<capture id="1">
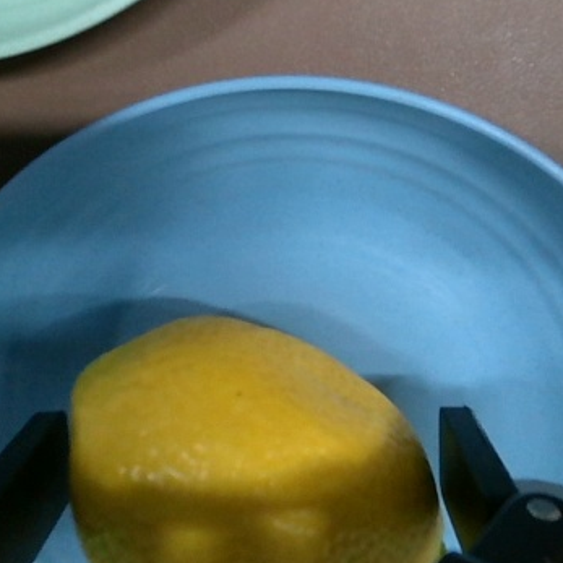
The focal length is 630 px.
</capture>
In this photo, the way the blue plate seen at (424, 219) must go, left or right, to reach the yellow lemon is left.
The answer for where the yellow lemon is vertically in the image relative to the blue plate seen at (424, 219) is down.
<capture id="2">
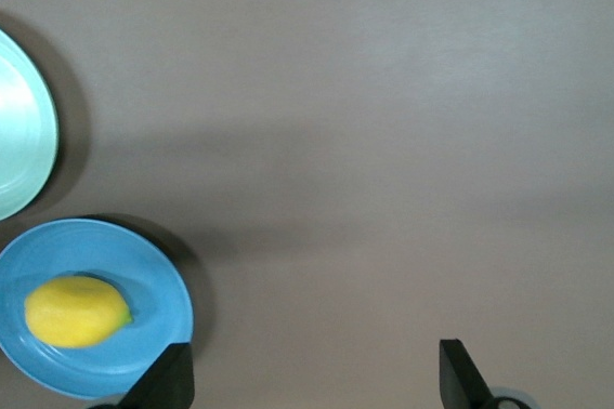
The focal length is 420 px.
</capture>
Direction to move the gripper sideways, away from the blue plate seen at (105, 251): right.
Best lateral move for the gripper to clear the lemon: right.
